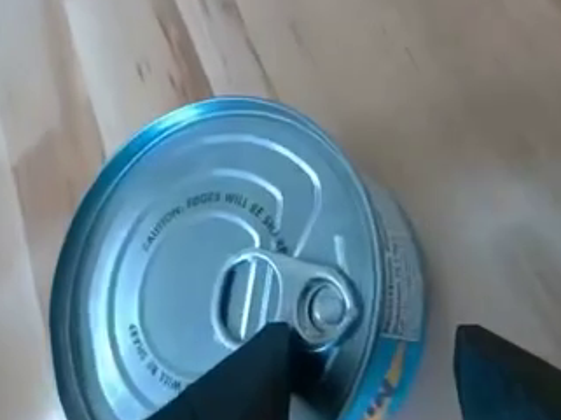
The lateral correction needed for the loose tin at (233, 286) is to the left.
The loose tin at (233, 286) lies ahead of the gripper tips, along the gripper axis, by 0.009 m.
